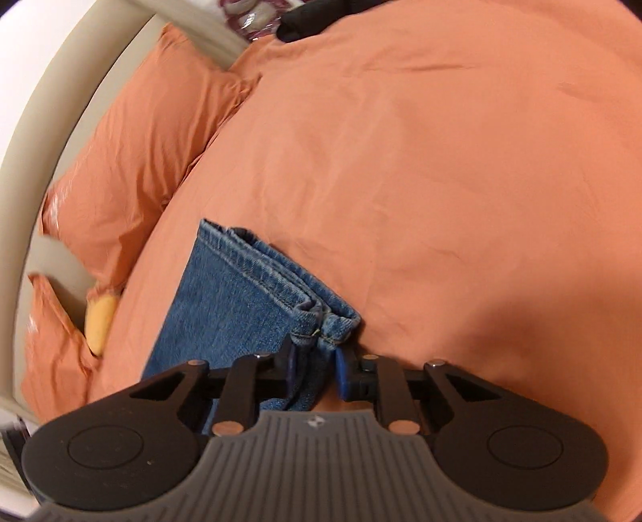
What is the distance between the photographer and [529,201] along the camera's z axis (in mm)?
111

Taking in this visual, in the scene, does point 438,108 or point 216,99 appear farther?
point 216,99

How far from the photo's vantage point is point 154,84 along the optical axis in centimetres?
50.8

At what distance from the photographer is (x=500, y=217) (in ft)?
0.395

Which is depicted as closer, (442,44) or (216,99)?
(442,44)

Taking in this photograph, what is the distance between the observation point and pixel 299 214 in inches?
8.67

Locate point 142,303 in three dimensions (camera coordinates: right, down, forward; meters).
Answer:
(-0.305, 0.053, 0.448)

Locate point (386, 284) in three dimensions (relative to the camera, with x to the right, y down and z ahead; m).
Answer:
(0.033, 0.006, 0.149)

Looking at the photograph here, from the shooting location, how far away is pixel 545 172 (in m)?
0.108

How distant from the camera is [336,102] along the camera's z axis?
26.0cm

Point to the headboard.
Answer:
[60,100]

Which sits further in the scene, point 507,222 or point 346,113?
point 346,113

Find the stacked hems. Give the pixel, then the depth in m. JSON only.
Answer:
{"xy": [281, 281], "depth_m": 0.159}

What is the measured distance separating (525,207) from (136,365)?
48.2cm

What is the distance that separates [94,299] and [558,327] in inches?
35.39

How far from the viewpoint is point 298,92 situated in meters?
0.335

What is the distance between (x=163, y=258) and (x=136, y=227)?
225mm

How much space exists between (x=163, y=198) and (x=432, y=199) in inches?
24.38

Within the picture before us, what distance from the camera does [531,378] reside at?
8.7 cm
